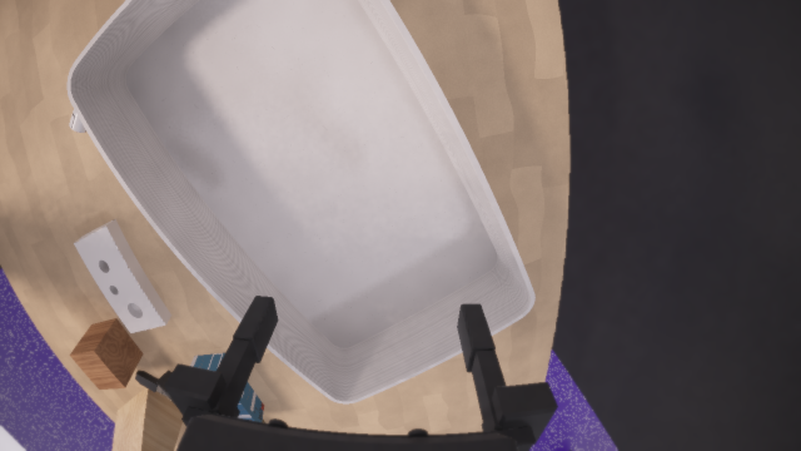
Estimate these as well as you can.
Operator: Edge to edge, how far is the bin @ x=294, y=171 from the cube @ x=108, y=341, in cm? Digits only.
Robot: 14.3
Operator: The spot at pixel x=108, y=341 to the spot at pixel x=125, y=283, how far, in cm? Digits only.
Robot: 6.1
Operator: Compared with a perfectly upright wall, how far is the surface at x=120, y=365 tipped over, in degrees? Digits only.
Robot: 0
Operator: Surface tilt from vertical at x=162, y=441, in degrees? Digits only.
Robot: 0
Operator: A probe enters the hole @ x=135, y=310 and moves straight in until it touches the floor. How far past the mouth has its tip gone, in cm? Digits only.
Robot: 0.6
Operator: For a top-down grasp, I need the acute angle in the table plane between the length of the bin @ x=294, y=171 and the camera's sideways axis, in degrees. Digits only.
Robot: 60
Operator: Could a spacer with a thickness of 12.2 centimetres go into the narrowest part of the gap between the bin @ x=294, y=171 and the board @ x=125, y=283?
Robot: No
